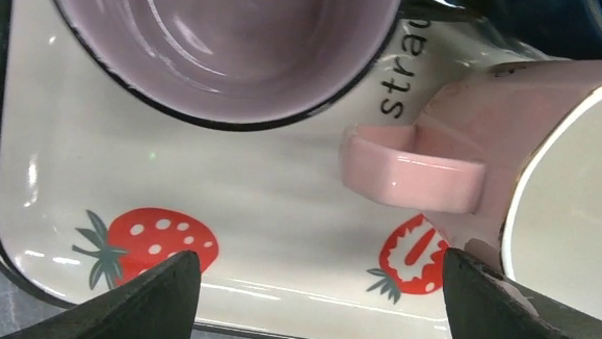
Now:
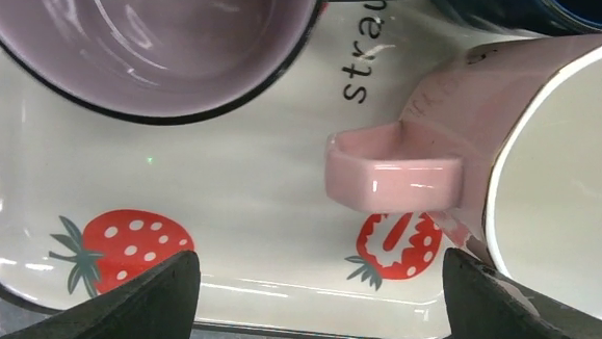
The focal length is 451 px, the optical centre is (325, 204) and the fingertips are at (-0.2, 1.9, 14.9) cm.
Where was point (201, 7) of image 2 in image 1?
[251, 13]
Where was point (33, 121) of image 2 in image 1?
[73, 112]
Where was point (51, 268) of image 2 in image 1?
[77, 263]
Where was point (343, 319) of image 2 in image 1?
[358, 331]
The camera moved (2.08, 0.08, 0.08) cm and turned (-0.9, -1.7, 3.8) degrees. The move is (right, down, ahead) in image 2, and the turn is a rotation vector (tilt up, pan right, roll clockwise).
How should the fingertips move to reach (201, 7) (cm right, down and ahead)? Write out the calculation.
Same point in image 1: (251, 13)
Lens distortion: small
Without the rotation = (251, 13) rotated by (0.9, 1.7, -3.8) degrees = (251, 10)
Parallax in x = 251 - 201 = 50 px
Pixels from centre = 251 - 325 = -74 px
Depth = (focal length * move right - pixels from centre * move ahead) / parallax = (451 * 2.08 - (-74) * 0.08) / 50 = (938.08 - (-5.92)) / 50 = 944 / 50 = 18.9 cm
Right of the camera = (x - centre x) * depth / focal length = (201 - 325) * 18.9 / 451 = -5.2 cm
Down from the camera = (y - centre y) * depth / focal length = (7 - 204) * 18.9 / 451 = -8.3 cm
From the fingertips = (right, down, depth) - fingertips = (-5.2, -8.3, 18.9) - (-0.2, 1.9, 14.9) = (-5.0, -10.2, 4.0) cm
Would the fingertips close on that exact spot? no
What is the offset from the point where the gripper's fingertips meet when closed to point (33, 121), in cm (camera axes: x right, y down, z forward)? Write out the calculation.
Same point in image 1: (73, 112)
Lens distortion: small
Without the rotation = (73, 112) rotated by (0.9, 1.7, -3.8) degrees = (84, 122)
Parallax in x = 84 - 33 = 51 px
Pixels from centre = 84 - 325 = -241 px
Depth = (focal length * move right - pixels from centre * move ahead) / parallax = (451 * 2.08 - (-241) * 0.08) / 51 = (938.08 - (-19.28)) / 51 = 957.36 / 51 = 18.8 cm
Right of the camera = (x - centre x) * depth / focal length = (33 - 325) * 18.8 / 451 = -12.2 cm
Down from the camera = (y - centre y) * depth / focal length = (121 - 204) * 18.8 / 451 = -3.5 cm
From the fingertips = (right, down, depth) - fingertips = (-12.2, -3.5, 18.8) - (-0.2, 1.9, 14.9) = (-12.0, -5.4, 3.9) cm
Would the fingertips close on that exact spot? no
